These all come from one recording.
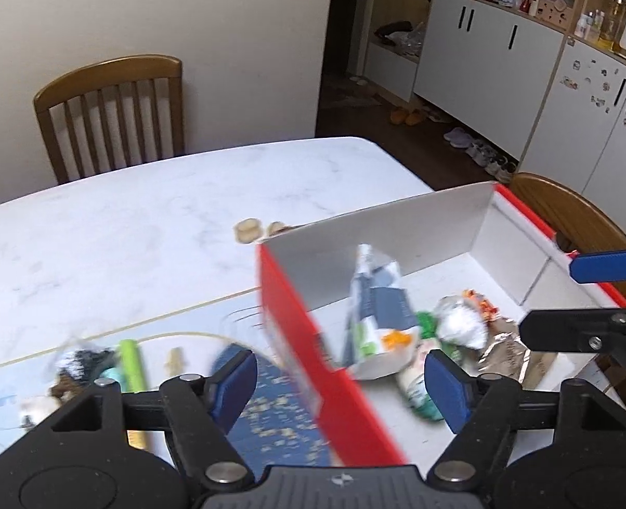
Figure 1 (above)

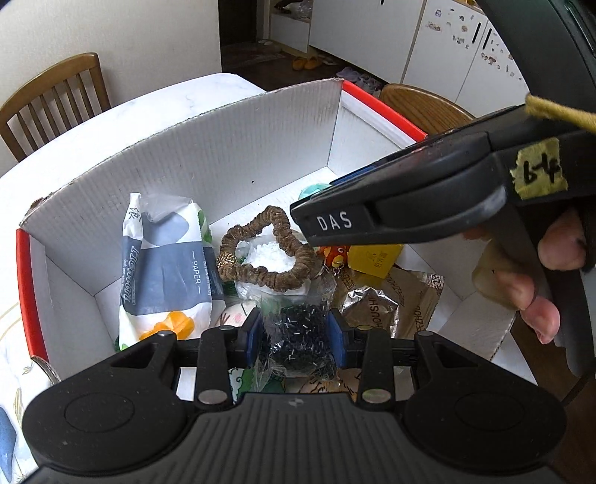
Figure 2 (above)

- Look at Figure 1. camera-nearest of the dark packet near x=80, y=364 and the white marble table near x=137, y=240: dark packet
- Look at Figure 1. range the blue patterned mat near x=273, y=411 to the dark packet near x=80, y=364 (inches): 7
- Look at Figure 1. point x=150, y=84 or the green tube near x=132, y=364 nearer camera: green tube near x=132, y=364
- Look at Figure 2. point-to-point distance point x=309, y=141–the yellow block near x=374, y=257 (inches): 5
